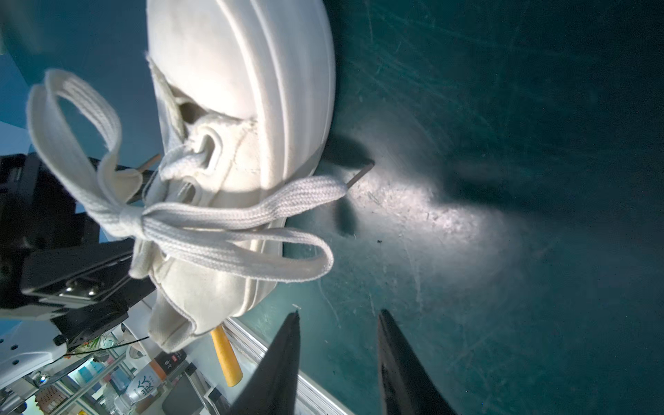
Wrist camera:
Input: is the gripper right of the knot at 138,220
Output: yep
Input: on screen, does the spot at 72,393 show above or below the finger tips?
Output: below
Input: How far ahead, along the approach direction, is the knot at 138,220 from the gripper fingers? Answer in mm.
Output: 29 mm
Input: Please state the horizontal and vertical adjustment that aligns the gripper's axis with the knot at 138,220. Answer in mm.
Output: left 89 mm, up 28 mm
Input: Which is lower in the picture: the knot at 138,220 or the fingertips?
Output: the fingertips
